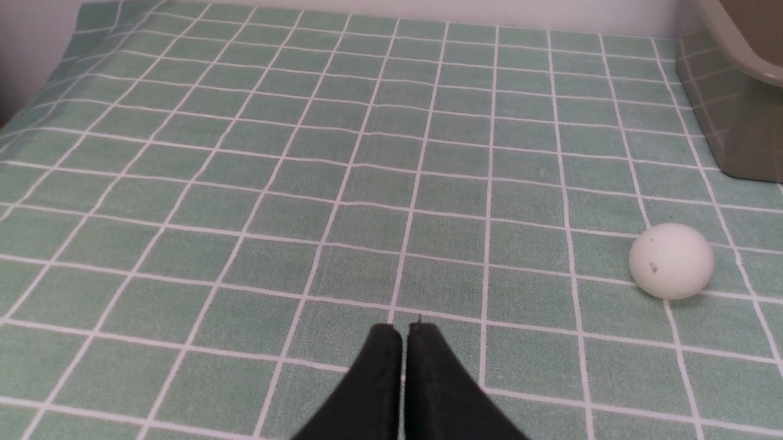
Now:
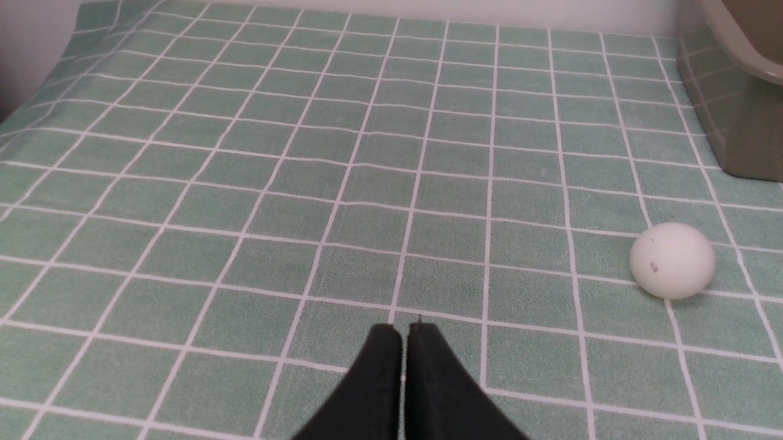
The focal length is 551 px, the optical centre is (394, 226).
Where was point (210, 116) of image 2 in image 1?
[211, 116]
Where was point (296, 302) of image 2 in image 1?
[296, 301]
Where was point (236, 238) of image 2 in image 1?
[236, 238]
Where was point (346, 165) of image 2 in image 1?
[346, 165]
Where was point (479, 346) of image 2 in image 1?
[479, 346]
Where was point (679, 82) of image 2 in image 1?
[678, 84]
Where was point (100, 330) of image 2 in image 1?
[101, 329]
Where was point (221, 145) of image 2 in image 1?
[222, 145]
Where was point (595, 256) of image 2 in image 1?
[594, 257]
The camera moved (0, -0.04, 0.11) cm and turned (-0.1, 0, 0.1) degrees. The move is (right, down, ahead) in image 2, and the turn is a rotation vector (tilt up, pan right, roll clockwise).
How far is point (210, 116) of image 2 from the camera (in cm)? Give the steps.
Match in image 1: (211, 116)
Lens distortion: small
With the camera's turn undone = (211, 116) rotated by (0.1, 0, -0.1) degrees = (211, 115)
Parallax in x = 211 - 210 = 1 px, too small to triangulate
Depth ≈ 40.6 cm
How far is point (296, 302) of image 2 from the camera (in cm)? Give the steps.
Match in image 1: (296, 301)
Lens distortion: small
With the camera's turn undone = (296, 301) rotated by (0.1, 0, -0.1) degrees = (296, 300)
Parallax in y = 300 - 302 = -2 px, too small to triangulate
Depth ≈ 28.9 cm
